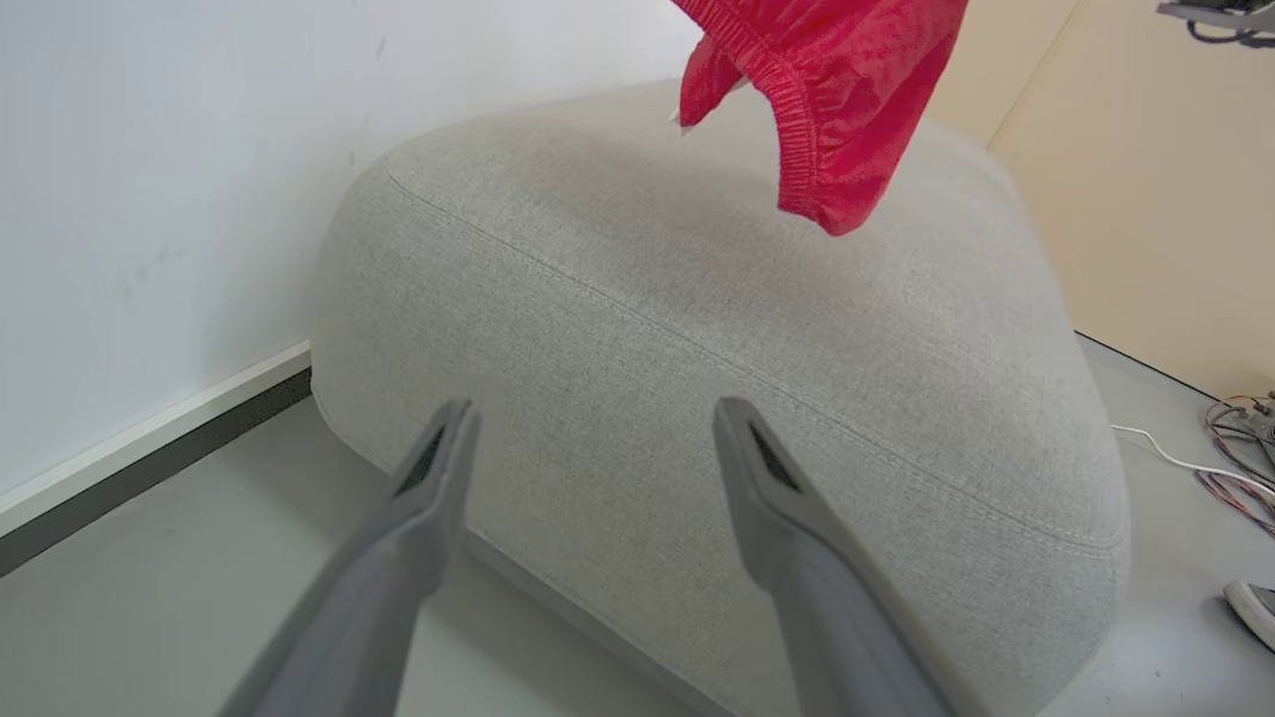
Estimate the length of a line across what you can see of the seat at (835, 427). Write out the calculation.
Physical span: about 50.0 cm
Edge pixels: (407, 142), (1116, 614)
Span in the image = sqrt((1116 - 407)^2 + (614 - 142)^2) = 852 px
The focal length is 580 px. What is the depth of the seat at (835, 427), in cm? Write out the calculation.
Depth = focal length * physical span / span in the image = 580 * 50.0 / 852 = 34.0 cm
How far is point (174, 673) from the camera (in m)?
0.400
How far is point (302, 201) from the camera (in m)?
0.505
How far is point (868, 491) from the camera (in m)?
0.291
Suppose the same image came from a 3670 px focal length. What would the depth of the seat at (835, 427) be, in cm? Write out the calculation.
Depth = focal length * physical span / span in the image = 3670 * 50.0 / 852 = 215.4 cm
